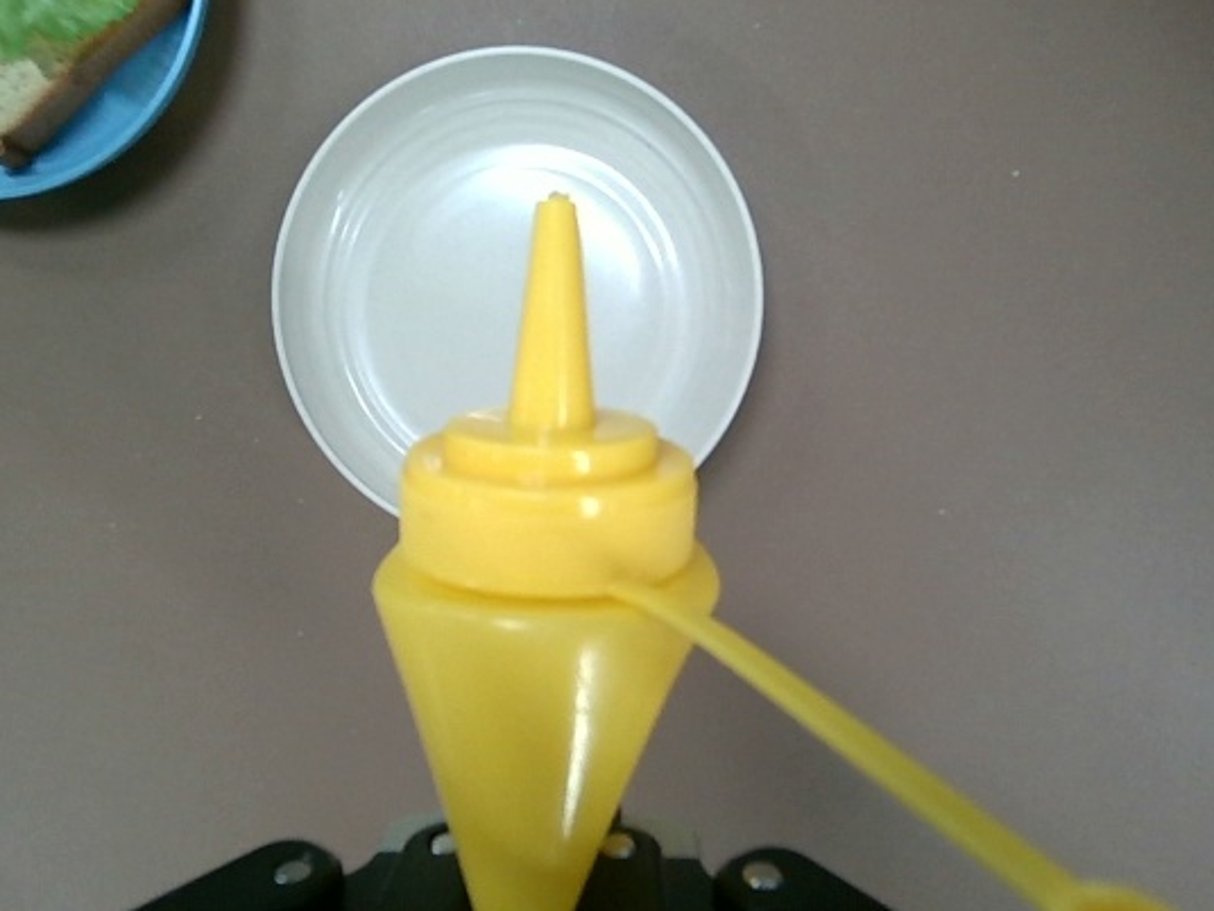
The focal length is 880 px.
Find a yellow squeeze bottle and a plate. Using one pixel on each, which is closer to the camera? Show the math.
Yellow squeeze bottle: pixel (544, 504), depth ≈ 10.2 cm
Plate: pixel (402, 250), depth ≈ 37.1 cm
Compare the depths: 10.2 < 37.1
Answer: yellow squeeze bottle
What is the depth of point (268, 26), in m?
0.378
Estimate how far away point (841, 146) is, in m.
0.361
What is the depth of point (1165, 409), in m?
0.356
